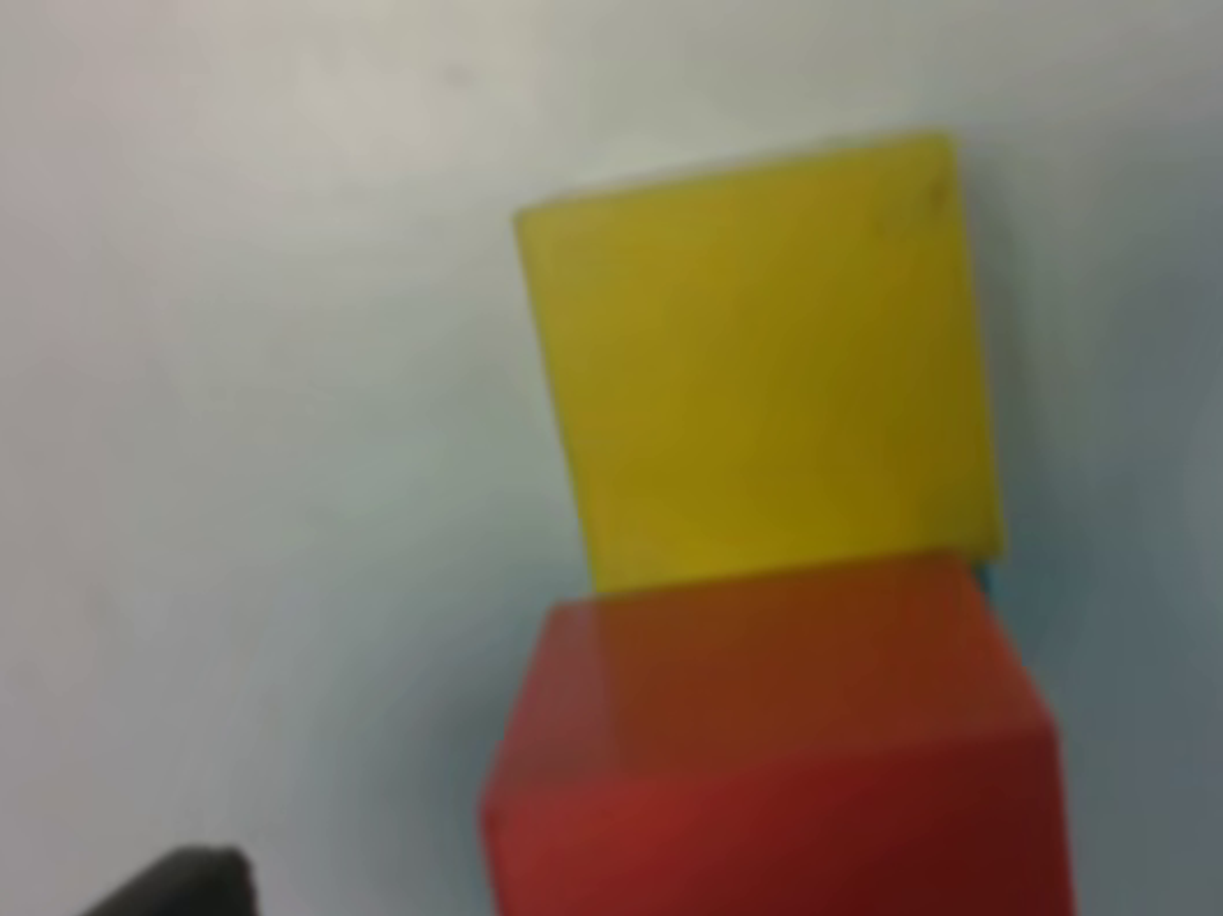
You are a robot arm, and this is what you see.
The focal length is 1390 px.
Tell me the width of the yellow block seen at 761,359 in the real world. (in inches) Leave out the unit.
1.6
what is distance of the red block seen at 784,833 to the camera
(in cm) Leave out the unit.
10.0
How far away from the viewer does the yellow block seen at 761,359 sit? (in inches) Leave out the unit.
5.2
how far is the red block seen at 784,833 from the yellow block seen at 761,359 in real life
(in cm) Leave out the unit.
5.0
